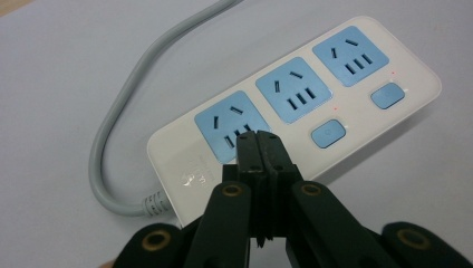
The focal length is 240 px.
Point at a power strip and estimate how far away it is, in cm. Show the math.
Position in the image: (290, 94)
Edges: (167, 193), (410, 52)
Size in the image = √((410 − 167)² + (193 − 52)²) = 281 px
Actual size ≈ 16.5 cm
Distance = focal length × actual size ÷ size in the image = 240 × 16.5 ÷ 281 = 14.1 cm
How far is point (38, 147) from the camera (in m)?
0.18
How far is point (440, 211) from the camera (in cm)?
14.3
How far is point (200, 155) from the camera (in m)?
0.13
